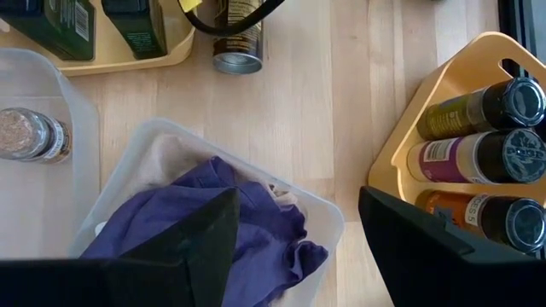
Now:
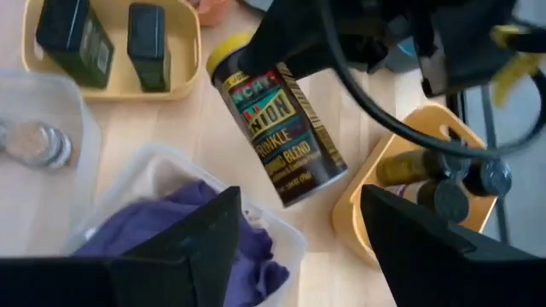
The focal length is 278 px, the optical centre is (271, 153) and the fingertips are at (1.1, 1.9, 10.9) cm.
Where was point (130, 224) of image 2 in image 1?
[139, 216]
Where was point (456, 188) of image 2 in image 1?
[531, 138]
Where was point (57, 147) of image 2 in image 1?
[46, 134]
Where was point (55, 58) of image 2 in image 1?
[21, 28]
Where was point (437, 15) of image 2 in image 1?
out of view
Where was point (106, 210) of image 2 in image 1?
[113, 201]
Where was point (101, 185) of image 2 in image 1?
[105, 171]
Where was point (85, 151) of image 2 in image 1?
[78, 137]
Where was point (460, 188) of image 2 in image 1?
[536, 138]
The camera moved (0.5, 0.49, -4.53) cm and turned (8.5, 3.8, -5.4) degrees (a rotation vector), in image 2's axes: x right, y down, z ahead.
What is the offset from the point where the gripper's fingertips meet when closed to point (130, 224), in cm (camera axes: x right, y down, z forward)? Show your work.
Match in image 1: (139, 216)
Lens distortion: small
Corrected for the turn = (139, 216) rotated by (-8.5, -3.8, 5.4) degrees = (101, 249)
Shift in x = 101 - 130 = -29 px
Pixels from centre = 101 - 271 = -170 px
Depth = (focal length * move right - pixels from centre * move ahead) / shift = (278 * 0.5 - (-170) * (-4.53)) / (-29) = (139 - 770.1) / (-29) = -631.1 / (-29) = 21.8 cm
Right of the camera = (x - centre x) * depth / focal length = (130 - 271) * 21.8 / 278 = -11.1 cm
Down from the camera = (y - centre y) * depth / focal length = (224 - 153) * 21.8 / 278 = 5.6 cm
Offset = (right, down, depth) - fingertips = (-11.1, 5.6, 21.8) - (1.1, 1.9, 10.9) = (-12.2, 3.7, 10.9) cm
Is that point where the fingertips would close? no
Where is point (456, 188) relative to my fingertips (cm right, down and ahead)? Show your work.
Match in image 1: (531, 138)
Lens distortion: small
Corrected for the turn = (531, 138) rotated by (-8.5, -3.8, 5.4) degrees = (499, 202)
Shift in x = 499 - 456 = 43 px
Pixels from centre = 499 - 271 = 228 px
Depth = (focal length * move right - pixels from centre * move ahead) / shift = (278 * 0.5 - 228 * (-4.53)) / 43 = (139 - (-1032.84)) / 43 = 1171.84 / 43 = 27.3 cm
Right of the camera ~ 18.5 cm
Down from the camera ~ 3.4 cm
Offset = (right, down, depth) - fingertips = (18.5, 3.4, 27.3) - (1.1, 1.9, 10.9) = (17.4, 1.5, 16.4) cm
Is that point where the fingertips would close? no
